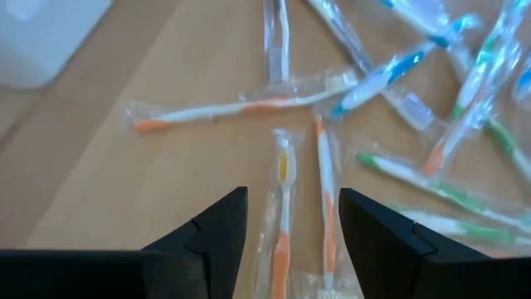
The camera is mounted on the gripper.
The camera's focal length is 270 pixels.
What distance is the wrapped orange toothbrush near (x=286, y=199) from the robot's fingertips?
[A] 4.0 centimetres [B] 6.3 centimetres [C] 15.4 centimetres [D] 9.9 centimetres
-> [D]
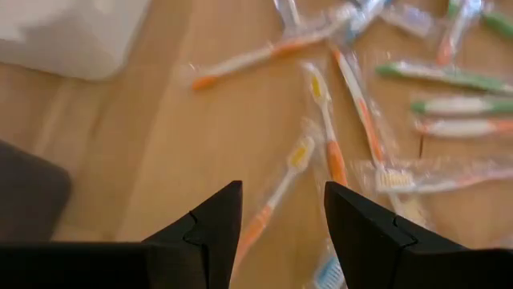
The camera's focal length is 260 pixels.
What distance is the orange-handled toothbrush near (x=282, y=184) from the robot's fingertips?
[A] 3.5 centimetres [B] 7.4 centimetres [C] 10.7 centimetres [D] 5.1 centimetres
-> [C]
